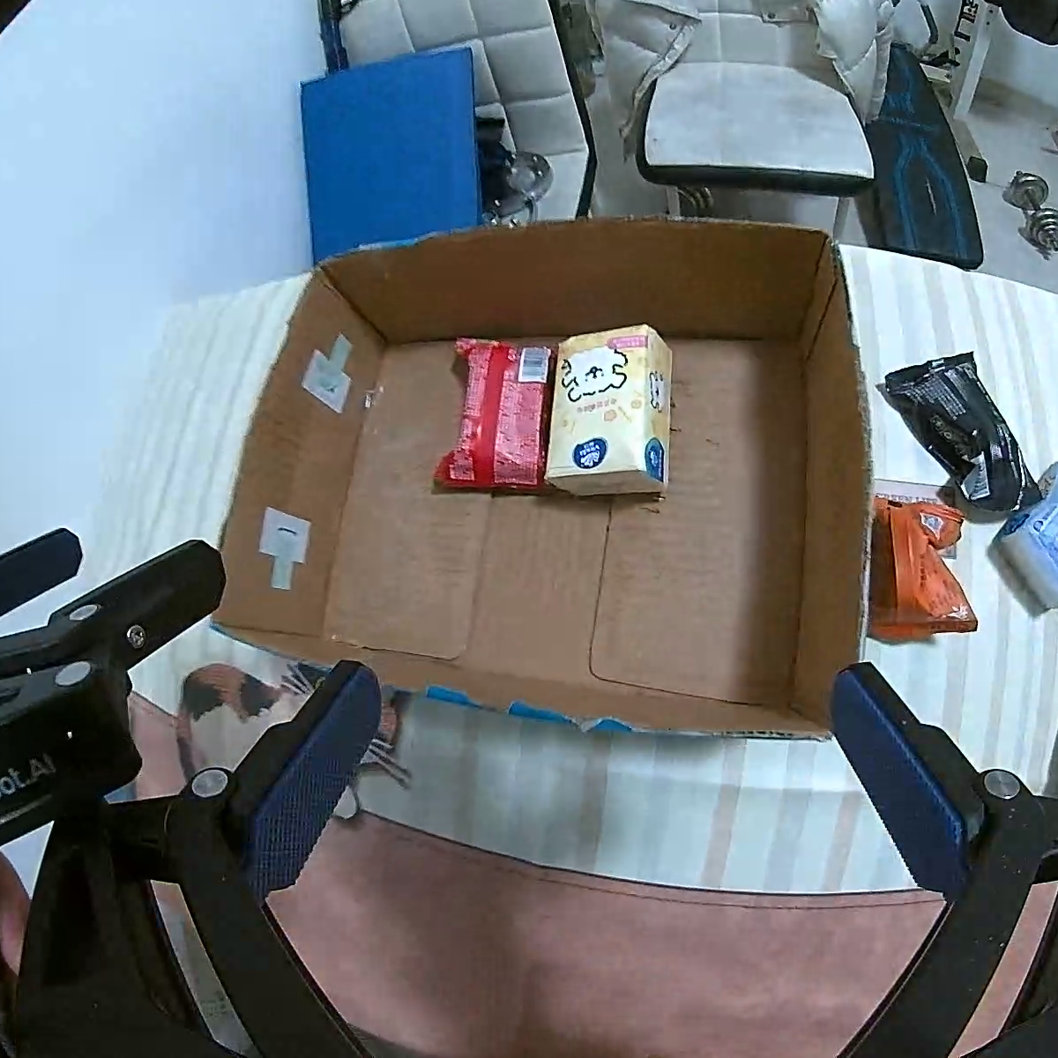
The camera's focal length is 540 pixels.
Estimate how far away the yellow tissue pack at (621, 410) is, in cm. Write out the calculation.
Actual span ≈ 6.8 cm
Edge pixels: (552, 407), (670, 413)
Apparent span = √((670 - 552)² + (413 - 407)²) = 118 px
Distance = focal length × actual span / apparent span = 540 × 6.8 / 118 = 31.1 cm
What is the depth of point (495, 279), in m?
0.32
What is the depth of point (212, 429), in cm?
42.4
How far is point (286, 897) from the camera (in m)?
0.30
